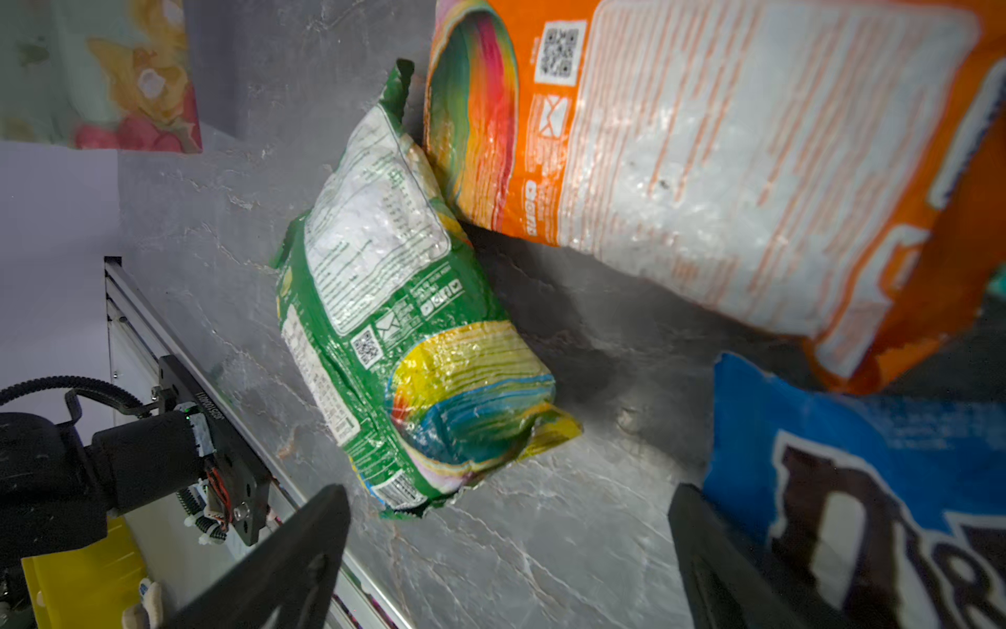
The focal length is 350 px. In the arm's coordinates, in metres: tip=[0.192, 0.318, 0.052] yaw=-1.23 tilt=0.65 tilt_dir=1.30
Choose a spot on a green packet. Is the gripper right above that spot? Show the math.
Green packet: pixel (431, 387)
Where the gripper would land: (567, 442)
Gap right in the picture ≈ -0.036 m
Gap up in the picture ≈ 0.022 m
Picture right, in the arm's axes = (cos(yaw), sin(yaw)) = (cos(-1.23), sin(-1.23)) = (0.334, -0.942)
Picture up, in the arm's axes = (-sin(yaw), cos(yaw)) = (0.942, 0.334)
Move = gap right × picture right + gap up × picture up = -0.036 × (0.334, -0.942) + 0.022 × (0.942, 0.334) = (0.009, 0.041) m
Target = tip + move = (0.192, 0.318) + (0.009, 0.041) = (0.201, 0.359) m
Distance to move = √(0.009² + 0.041²) = 0.042 m
Lined up (within 0.02 m)? 0.042 ≥ 0.02, so no
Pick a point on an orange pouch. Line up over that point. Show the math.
Orange pouch: pixel (742, 147)
Where the gripper would land: (567, 442)
Gap right in the picture ≈ 0.047 m
Gap up in the picture ≈ 0.081 m
Picture right, in the arm's axes = (cos(yaw), sin(yaw)) = (cos(-1.23), sin(-1.23)) = (0.334, -0.942)
Picture up, in the arm's axes = (-sin(yaw), cos(yaw)) = (0.942, 0.334)
Move = gap right × picture right + gap up × picture up = 0.047 × (0.334, -0.942) + 0.081 × (0.942, 0.334) = (0.092, -0.017) m
Target = tip + move = (0.192, 0.318) + (0.092, -0.017) = (0.284, 0.301) m
Distance to move = √(0.092² + (-0.017)²) = 0.094 m
Lined up already (within 0.02 m)? 0.094 ≥ 0.02, so no
